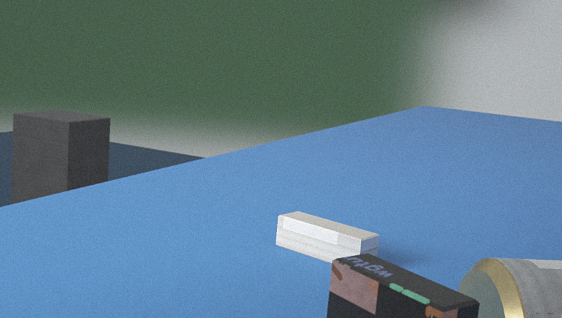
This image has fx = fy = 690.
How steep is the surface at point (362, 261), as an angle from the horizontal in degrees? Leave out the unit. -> 0
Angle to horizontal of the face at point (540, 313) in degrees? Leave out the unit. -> 50
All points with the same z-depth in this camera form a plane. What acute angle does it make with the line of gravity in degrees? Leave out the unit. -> 10
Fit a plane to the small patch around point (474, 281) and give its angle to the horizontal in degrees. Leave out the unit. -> 90
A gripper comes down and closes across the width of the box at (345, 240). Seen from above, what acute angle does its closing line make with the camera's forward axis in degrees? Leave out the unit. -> 40
